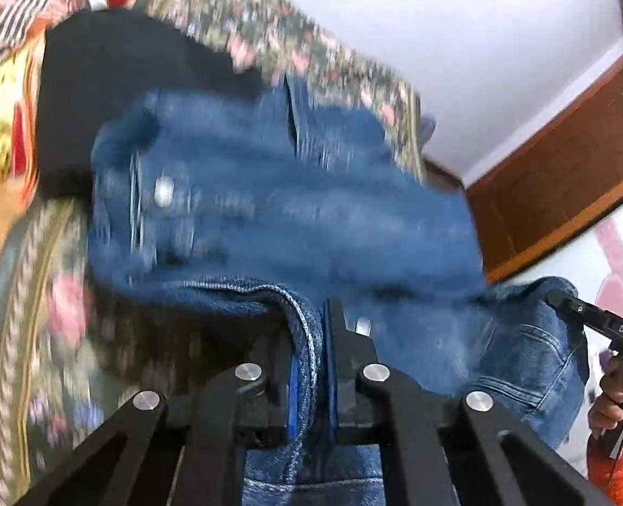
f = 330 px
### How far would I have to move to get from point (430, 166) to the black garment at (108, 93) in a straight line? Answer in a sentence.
Point (430, 166) and the black garment at (108, 93) sit about 224.1 centimetres from each other.

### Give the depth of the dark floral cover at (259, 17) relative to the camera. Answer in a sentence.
The dark floral cover at (259, 17) has a depth from the camera of 53.0 centimetres.

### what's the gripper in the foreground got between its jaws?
A fold of the blue denim garment

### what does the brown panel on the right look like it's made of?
Wood

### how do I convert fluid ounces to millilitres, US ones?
Multiply the US fluid ounces by about 29.57 to get millilitres.

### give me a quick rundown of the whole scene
A blue denim garment lies on a floral-patterned cover, with a black cloth behind it. A black gripper is at the denim in the foreground, and a hand with a second black tool is at the right edge. A pale wall and a brown wooden panel are in the background.

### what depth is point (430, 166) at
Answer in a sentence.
In this image, the depth of point (430, 166) is roughly 218.7 centimetres.

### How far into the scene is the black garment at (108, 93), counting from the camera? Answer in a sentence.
Along the camera's viewing axis, the black garment at (108, 93) is 25.8 centimetres out.

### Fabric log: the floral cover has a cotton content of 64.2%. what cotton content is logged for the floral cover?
64.2%

